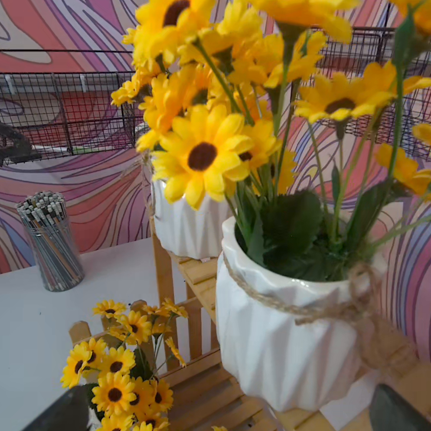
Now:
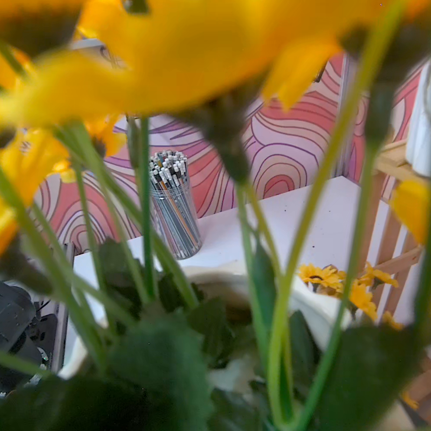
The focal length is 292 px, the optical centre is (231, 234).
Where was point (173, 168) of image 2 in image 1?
[47, 208]
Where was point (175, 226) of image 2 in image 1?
[52, 261]
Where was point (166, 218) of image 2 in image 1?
[43, 253]
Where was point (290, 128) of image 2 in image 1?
hidden
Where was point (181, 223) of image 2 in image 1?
[58, 258]
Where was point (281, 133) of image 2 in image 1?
hidden
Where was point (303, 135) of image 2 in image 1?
hidden
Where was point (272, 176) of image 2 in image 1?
hidden
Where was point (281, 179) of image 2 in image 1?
hidden
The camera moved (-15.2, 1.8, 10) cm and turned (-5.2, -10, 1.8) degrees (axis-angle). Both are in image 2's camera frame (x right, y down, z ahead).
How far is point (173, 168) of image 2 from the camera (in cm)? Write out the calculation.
Same point in image 1: (47, 208)
Lens distortion: small, but non-square pixels can throw off triangulation
Depth ≈ 50.4 cm
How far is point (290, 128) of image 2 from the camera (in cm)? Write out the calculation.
Same point in image 1: hidden, so can't triangulate
Depth ≈ 74.3 cm
